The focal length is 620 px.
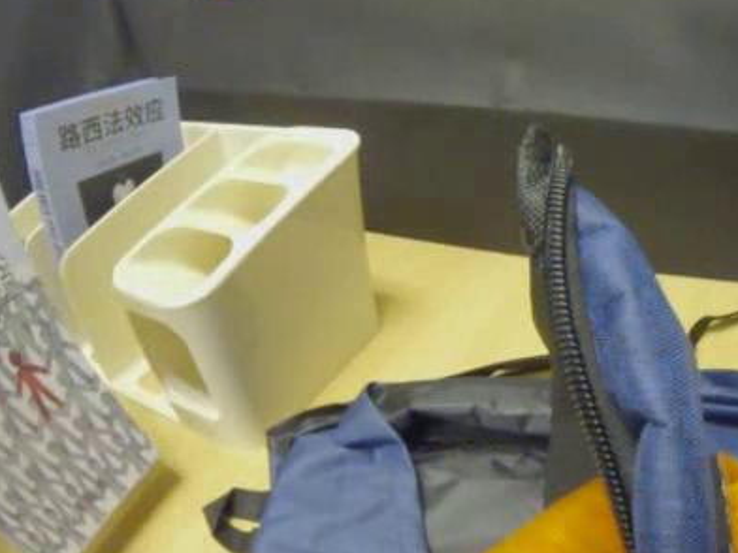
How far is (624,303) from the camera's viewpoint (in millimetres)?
128

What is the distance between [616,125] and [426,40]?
0.797 ft

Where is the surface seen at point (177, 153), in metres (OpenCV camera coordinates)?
(-0.215, -0.133, 0.622)

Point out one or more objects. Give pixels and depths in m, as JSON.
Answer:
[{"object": "schoolbag", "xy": [366, 503], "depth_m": 0.343}]

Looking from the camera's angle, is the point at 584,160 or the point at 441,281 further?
the point at 441,281

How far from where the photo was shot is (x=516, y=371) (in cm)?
45.7

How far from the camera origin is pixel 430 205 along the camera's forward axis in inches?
28.31

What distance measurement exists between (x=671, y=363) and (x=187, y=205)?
1.435ft

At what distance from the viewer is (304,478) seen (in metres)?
0.366

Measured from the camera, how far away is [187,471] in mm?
435

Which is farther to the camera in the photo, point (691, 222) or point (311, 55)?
point (311, 55)

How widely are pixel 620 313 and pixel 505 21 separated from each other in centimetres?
53.3

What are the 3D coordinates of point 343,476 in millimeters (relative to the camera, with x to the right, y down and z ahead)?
(-26, 135, 364)

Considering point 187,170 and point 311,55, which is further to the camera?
point 311,55

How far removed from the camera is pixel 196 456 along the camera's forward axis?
1.470ft

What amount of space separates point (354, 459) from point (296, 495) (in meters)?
0.048

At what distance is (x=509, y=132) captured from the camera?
60.4 centimetres

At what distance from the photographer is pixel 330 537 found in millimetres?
323
